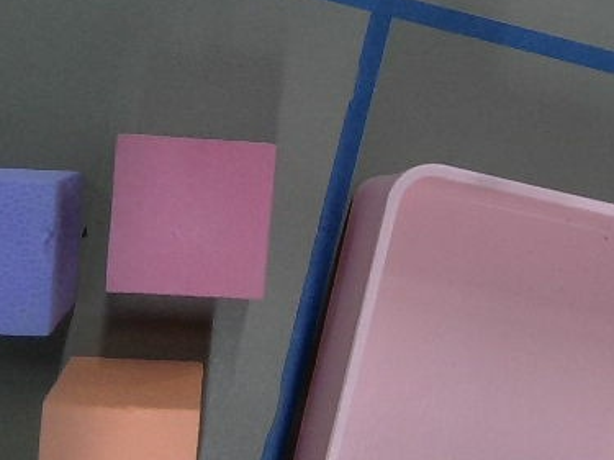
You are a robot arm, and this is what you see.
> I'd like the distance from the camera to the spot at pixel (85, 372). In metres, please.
0.329 meters
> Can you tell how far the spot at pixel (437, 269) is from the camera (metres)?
0.360 meters
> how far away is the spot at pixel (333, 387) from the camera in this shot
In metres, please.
0.296 meters
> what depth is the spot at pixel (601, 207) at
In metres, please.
0.262 meters
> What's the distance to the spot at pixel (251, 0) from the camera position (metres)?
0.334 meters
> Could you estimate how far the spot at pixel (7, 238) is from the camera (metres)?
0.278 meters
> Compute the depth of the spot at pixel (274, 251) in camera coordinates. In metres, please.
0.352 meters
